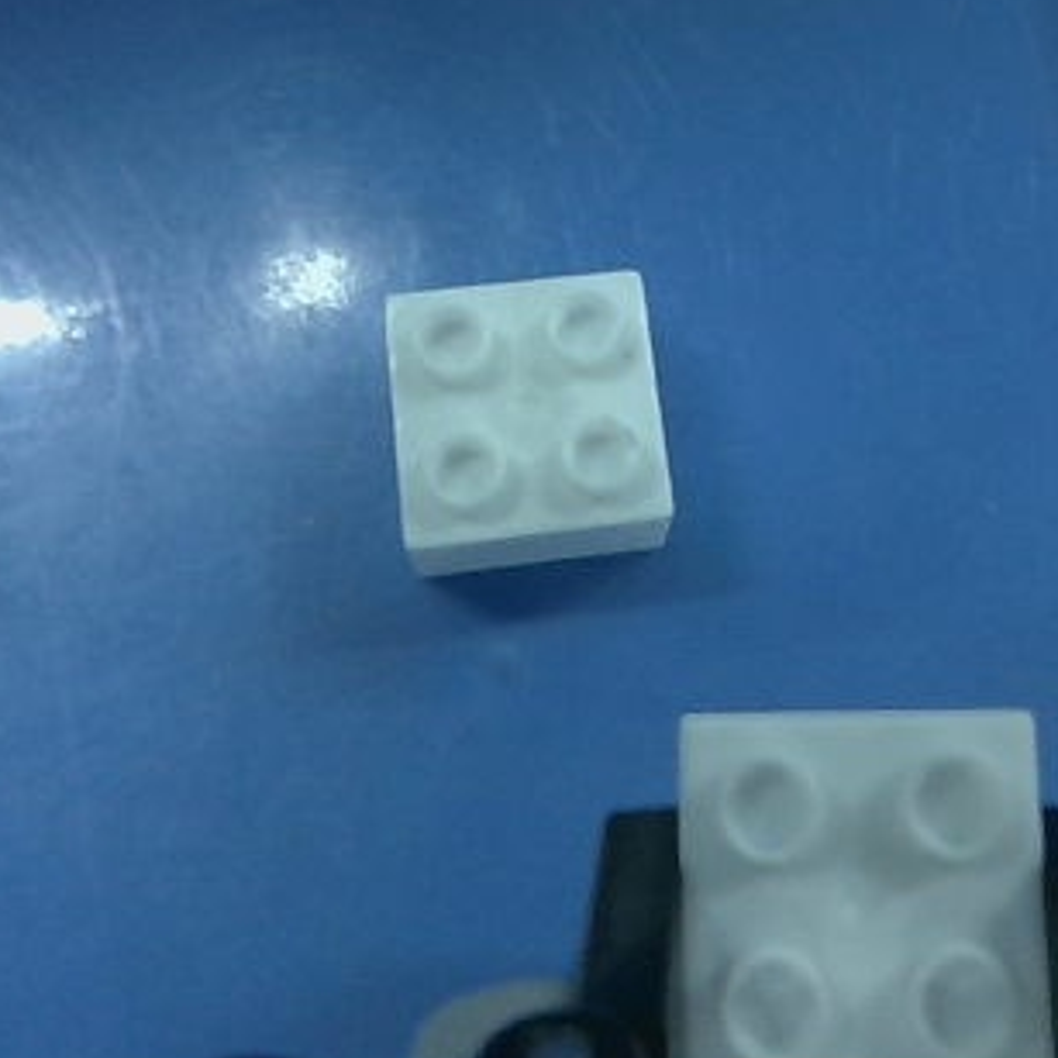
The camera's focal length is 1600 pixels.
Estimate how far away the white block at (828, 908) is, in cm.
14.3
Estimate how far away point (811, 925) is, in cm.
14.1
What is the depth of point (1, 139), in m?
0.219
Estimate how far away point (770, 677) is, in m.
0.206
